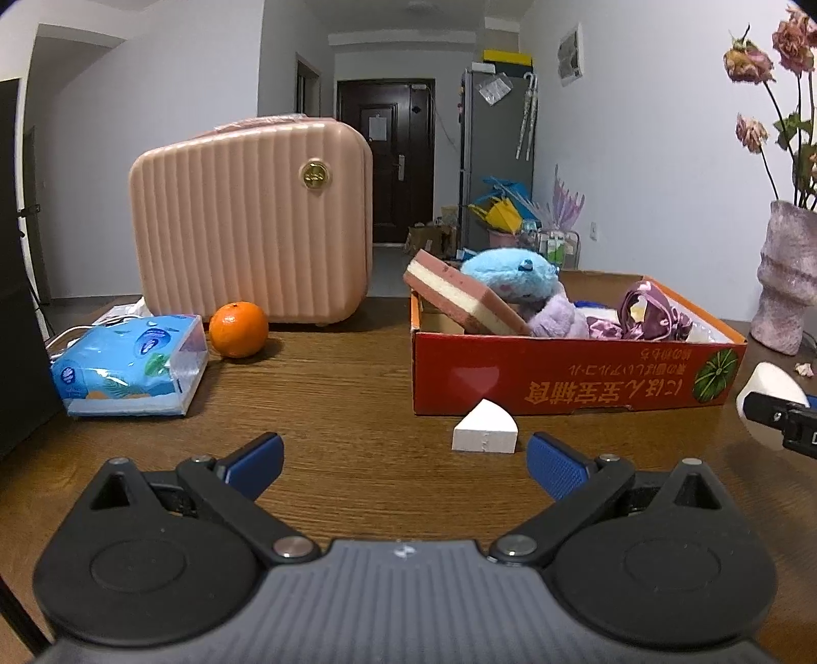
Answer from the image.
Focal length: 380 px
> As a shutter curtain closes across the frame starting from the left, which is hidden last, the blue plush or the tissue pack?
the blue plush
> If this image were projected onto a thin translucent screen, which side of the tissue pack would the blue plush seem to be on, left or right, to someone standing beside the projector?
right
